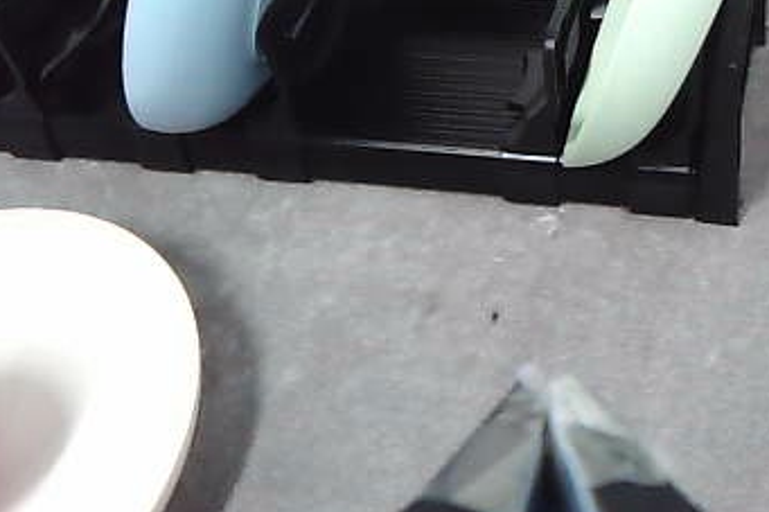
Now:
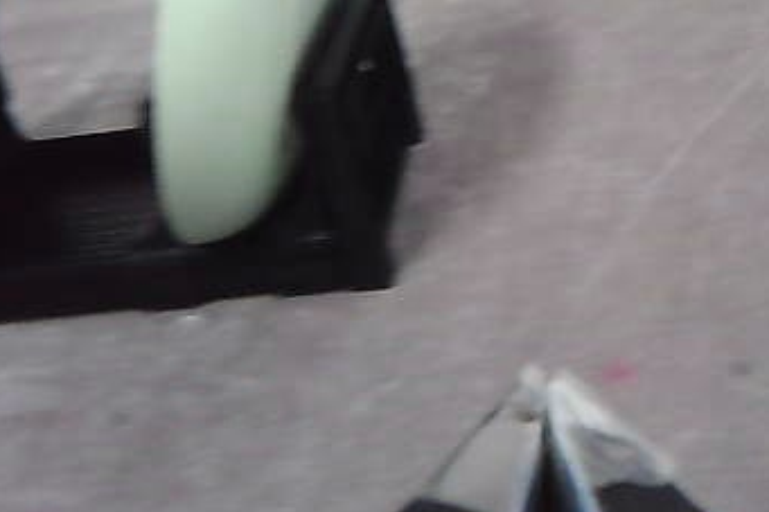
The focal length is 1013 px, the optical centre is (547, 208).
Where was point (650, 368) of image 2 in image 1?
out of view
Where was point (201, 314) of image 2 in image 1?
[559, 216]
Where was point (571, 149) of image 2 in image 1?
out of view
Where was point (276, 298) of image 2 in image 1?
[626, 212]
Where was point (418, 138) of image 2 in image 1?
[763, 40]
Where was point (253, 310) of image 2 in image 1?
[607, 222]
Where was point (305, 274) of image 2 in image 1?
[659, 198]
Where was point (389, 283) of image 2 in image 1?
[735, 220]
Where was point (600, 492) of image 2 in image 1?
on the gripper
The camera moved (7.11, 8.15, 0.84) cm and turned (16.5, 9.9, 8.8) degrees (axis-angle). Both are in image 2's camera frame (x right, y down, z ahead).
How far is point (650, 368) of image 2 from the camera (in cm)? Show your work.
Match in image 1: out of view, so can't triangulate
Estimated depth ≈ 31.0 cm
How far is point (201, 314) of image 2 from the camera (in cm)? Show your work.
Match in image 1: (559, 216)
Lens distortion: small
Corrected for the turn = (559, 216) rotated by (-16.5, -9.9, -8.8) degrees = (403, 530)
Disparity in y = 530 − 314 = 216 px
Pixels from centre = 530 − 208 = 322 px
Depth = (focal length × move down − pixels from centre × move ahead) / disparity = (1013 × 8.15 − 322 × 0.84) / 216 = (8255.95 − 270.48) / 216 = 7985.47 / 216 = 37.0 cm
